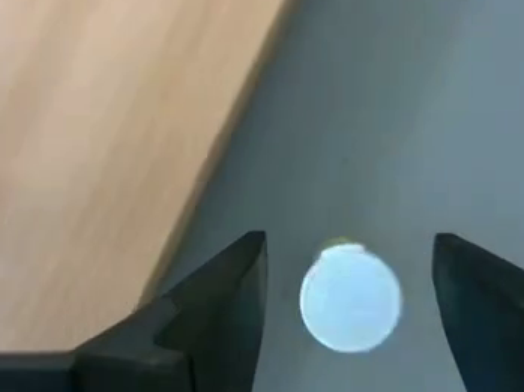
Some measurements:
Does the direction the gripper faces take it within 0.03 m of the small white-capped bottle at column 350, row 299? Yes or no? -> Yes.
